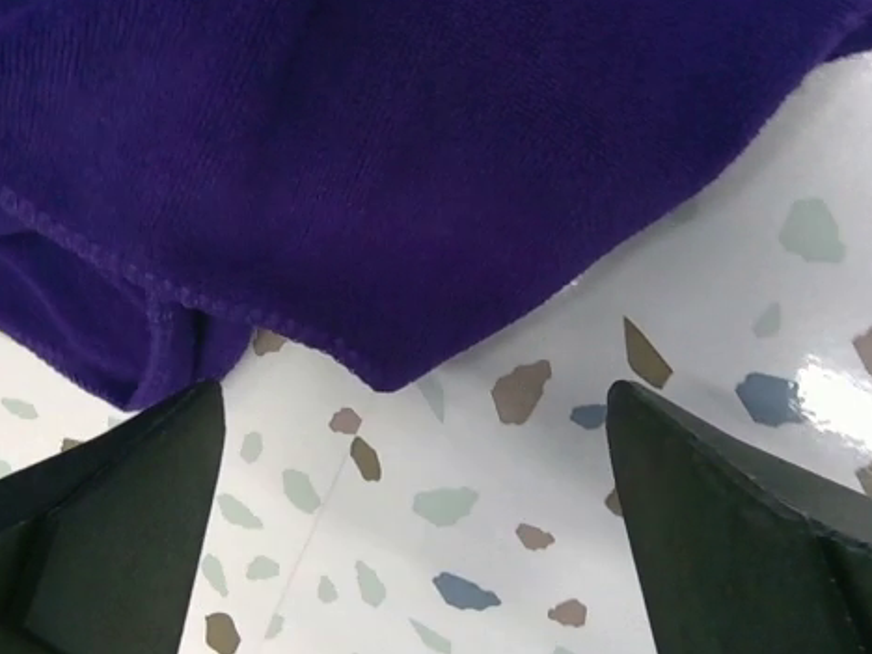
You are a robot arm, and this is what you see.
### left/right distance from the fingertips to the purple cloth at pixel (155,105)
A: left 5.0cm B: right 5.0cm
A

### Looking down the gripper's axis, how far ahead of the tips is the purple cloth?
A: 2.2cm B: 3.9cm
B

